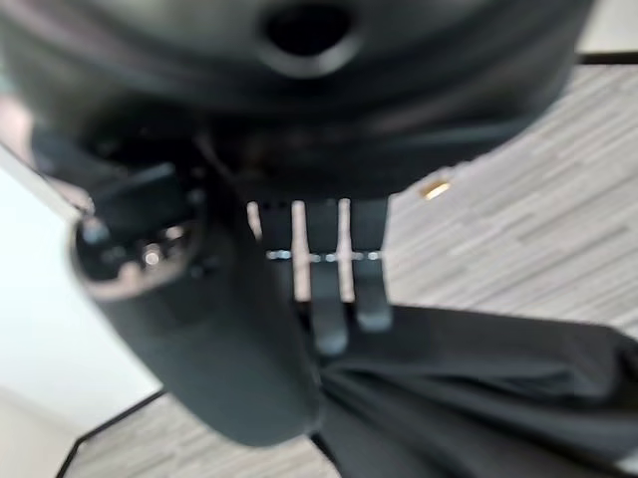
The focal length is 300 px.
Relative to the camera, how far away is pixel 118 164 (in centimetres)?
6.4

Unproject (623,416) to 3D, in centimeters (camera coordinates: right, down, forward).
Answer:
(11.8, 6.5, 11.4)

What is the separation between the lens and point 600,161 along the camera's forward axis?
1044 mm

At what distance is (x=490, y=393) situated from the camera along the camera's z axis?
4.70 inches

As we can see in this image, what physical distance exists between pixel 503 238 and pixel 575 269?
26.6 cm

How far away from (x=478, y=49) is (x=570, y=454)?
153 millimetres

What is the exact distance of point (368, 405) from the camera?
0.390 ft

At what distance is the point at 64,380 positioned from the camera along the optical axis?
4.702ft

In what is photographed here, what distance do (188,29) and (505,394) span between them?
150 mm

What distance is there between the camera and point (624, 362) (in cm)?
12.1

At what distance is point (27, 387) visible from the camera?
143.6cm

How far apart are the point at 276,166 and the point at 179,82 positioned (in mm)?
25

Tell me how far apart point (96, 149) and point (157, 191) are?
13mm

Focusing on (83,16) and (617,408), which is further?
(617,408)

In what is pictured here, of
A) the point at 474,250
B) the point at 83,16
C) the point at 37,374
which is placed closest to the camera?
the point at 83,16

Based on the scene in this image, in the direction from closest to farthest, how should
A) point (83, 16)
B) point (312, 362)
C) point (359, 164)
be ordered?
point (83, 16) < point (359, 164) < point (312, 362)

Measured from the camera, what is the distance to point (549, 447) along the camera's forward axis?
118mm

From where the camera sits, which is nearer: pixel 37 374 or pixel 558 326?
pixel 558 326

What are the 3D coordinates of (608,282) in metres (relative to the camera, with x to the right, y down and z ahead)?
(0.705, 0.081, 0.728)

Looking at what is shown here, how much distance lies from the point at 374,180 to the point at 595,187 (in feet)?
4.165

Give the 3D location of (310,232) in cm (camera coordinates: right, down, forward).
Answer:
(-0.3, -0.7, 12.1)

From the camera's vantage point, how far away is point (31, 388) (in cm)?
145.1
